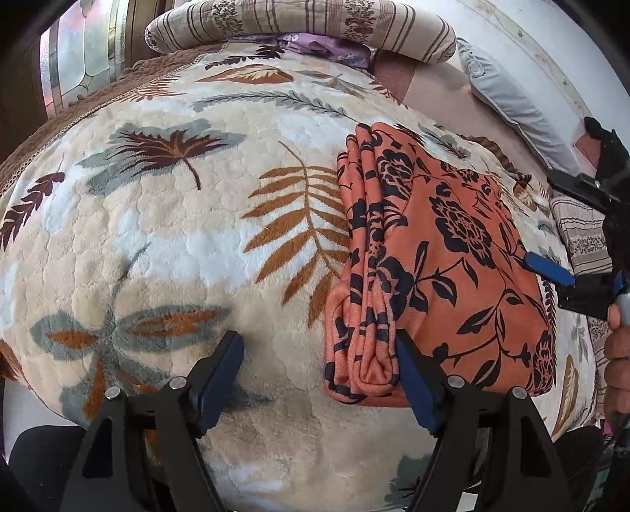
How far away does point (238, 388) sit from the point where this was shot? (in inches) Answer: Estimated at 4.1 in.
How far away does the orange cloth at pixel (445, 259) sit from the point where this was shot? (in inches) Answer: Estimated at 5.6 in.
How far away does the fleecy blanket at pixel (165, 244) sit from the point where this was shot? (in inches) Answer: Estimated at 5.0 in.
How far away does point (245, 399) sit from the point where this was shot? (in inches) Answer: Estimated at 4.1 in.
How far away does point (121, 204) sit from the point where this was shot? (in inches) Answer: Estimated at 5.0 in.
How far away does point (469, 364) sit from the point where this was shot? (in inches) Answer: Estimated at 4.3 in.
